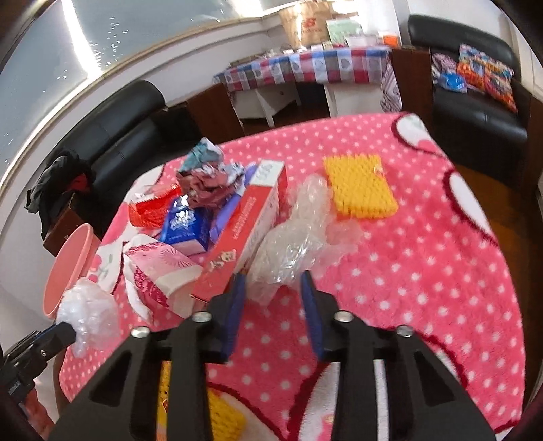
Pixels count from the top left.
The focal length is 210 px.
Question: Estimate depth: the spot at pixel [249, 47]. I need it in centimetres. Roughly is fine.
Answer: 140

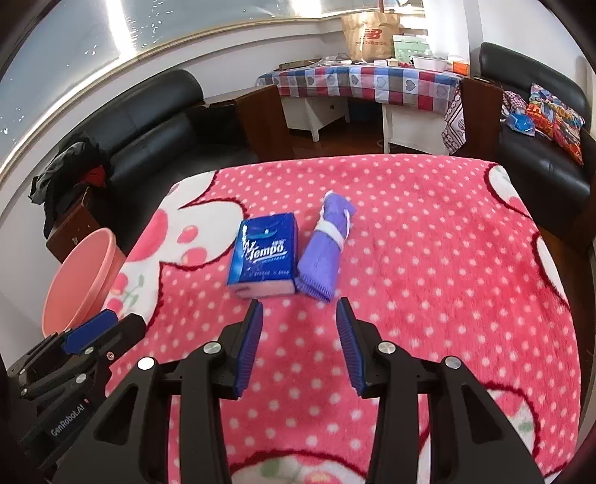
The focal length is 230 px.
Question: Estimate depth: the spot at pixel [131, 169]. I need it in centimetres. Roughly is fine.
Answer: 77

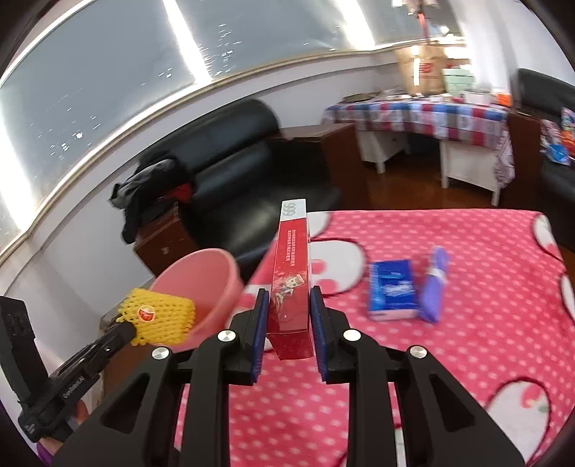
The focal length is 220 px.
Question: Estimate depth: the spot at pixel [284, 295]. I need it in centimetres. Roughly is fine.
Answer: 13

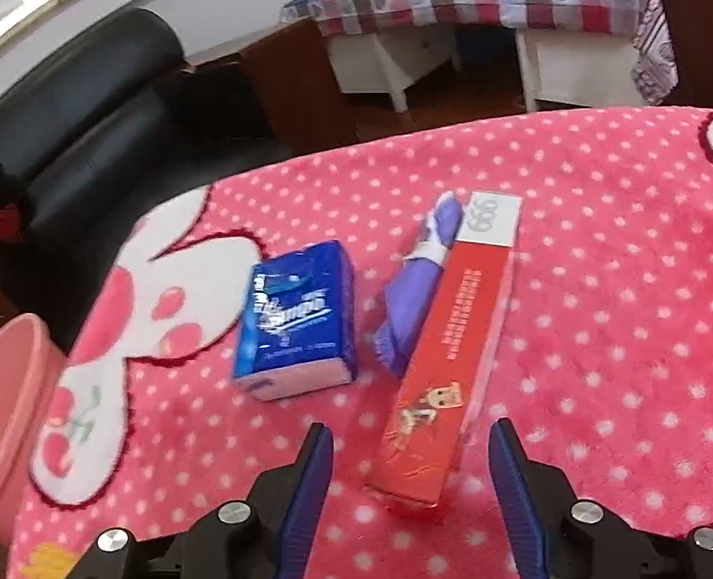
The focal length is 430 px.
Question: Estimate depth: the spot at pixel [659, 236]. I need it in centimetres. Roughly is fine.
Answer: 18

